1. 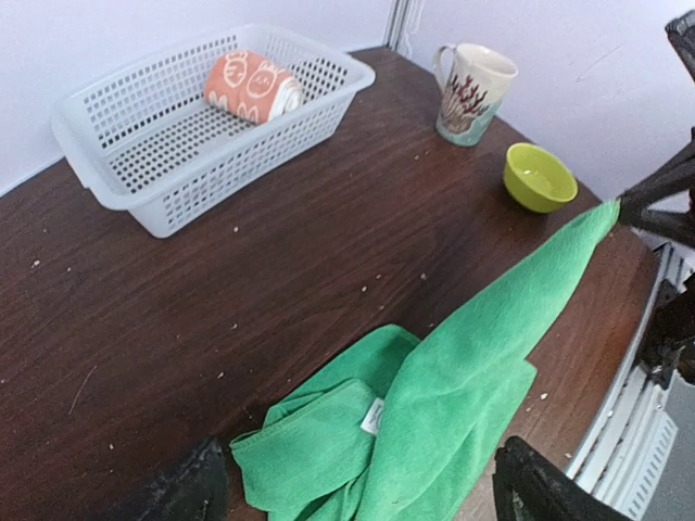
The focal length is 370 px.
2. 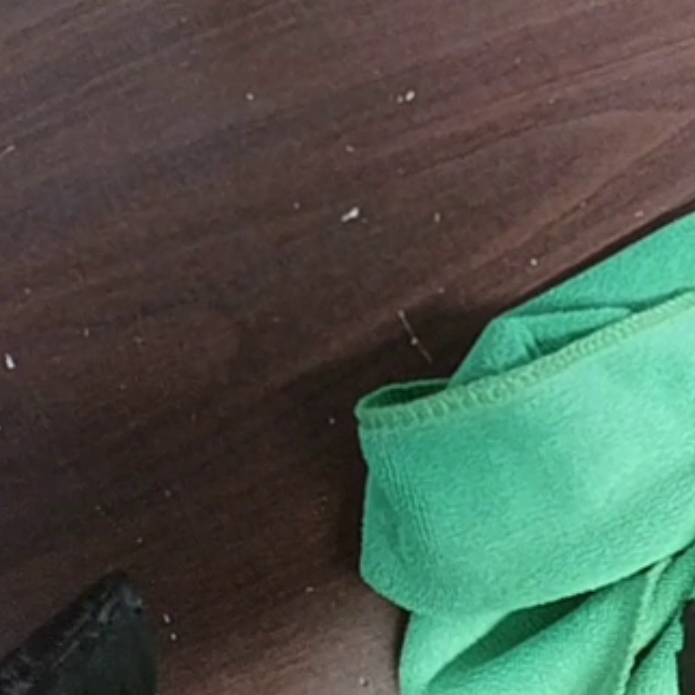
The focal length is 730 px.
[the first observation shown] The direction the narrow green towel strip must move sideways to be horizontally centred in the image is left.
